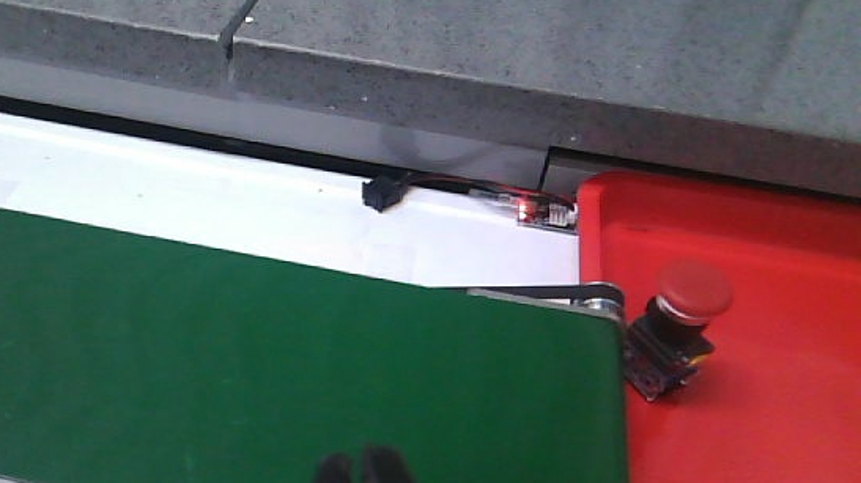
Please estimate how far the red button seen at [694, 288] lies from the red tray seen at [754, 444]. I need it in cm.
10 cm
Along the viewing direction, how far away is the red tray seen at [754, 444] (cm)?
42 cm
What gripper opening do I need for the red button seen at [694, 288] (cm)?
4 cm
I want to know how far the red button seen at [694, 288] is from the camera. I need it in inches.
15 in
